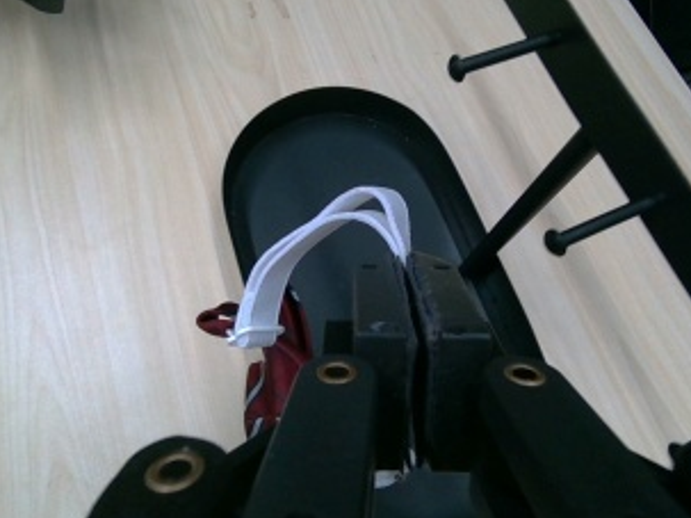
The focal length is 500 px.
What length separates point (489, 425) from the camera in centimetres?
6.6

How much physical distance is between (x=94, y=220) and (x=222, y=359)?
0.129m

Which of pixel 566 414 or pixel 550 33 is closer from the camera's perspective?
pixel 566 414

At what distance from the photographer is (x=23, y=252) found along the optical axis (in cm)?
31.8

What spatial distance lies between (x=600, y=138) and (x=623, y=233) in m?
0.231

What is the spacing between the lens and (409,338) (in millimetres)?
76

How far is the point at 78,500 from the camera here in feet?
0.892

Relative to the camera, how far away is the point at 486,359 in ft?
0.243

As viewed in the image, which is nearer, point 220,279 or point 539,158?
point 220,279

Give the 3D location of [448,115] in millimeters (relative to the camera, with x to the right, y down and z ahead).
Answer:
(81, -113, 388)

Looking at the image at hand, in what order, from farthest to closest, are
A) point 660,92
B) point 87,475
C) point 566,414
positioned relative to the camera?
point 660,92
point 87,475
point 566,414

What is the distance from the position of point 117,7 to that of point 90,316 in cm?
25.4

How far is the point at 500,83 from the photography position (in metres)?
0.405

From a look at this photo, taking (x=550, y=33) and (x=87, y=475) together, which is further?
(x=87, y=475)

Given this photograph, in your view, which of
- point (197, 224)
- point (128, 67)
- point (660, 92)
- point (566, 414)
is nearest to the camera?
point (566, 414)

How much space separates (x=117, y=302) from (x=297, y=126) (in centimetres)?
17.3

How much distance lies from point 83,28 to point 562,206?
39.4 cm

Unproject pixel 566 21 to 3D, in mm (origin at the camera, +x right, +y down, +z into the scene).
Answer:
(75, -80, 165)

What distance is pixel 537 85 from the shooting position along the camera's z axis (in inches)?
16.05

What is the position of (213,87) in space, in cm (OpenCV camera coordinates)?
(-10.0, -13.0, 37.6)

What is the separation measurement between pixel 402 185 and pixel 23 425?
0.912ft

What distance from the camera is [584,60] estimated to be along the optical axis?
16.4 cm

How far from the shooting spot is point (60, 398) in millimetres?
289
